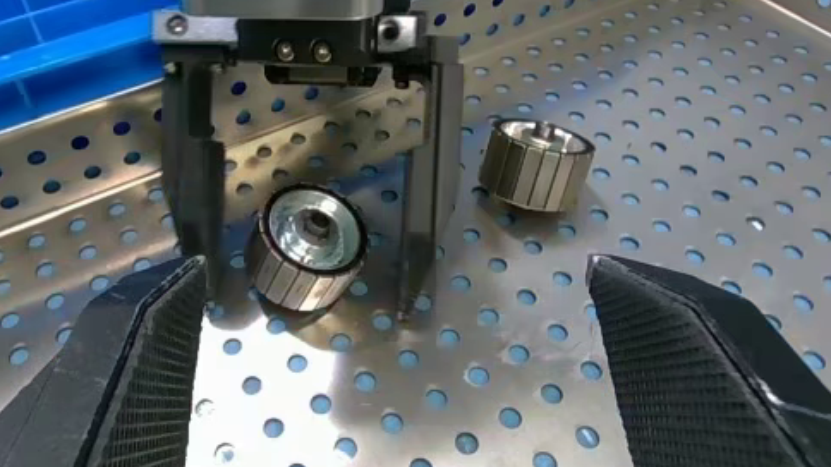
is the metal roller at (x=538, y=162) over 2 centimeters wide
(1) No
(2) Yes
2
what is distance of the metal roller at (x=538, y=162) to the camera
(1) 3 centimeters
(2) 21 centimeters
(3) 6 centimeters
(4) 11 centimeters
2
